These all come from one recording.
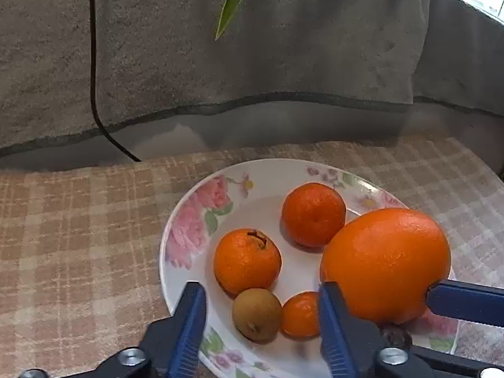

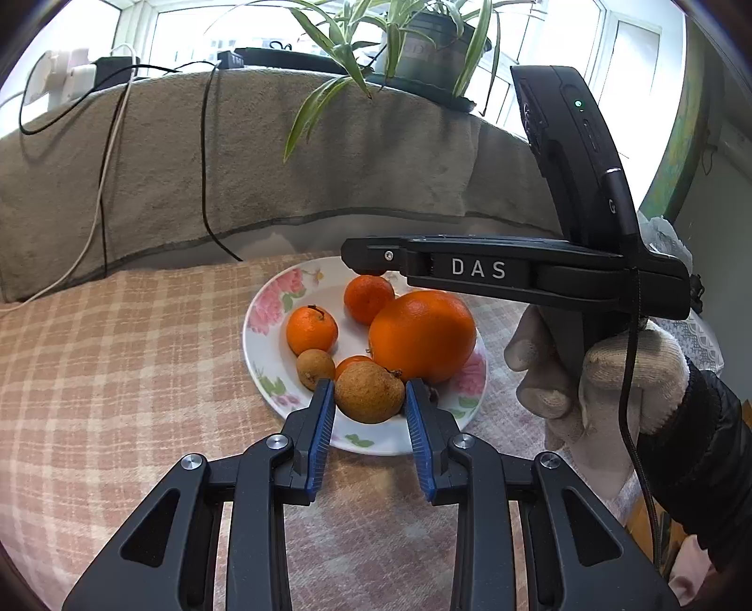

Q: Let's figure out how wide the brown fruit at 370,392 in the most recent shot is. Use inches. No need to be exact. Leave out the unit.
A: 1
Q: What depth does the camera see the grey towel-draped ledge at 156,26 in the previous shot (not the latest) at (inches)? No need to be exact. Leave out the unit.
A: 9
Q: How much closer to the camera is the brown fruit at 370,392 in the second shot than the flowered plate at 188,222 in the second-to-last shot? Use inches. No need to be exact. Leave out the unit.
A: 3
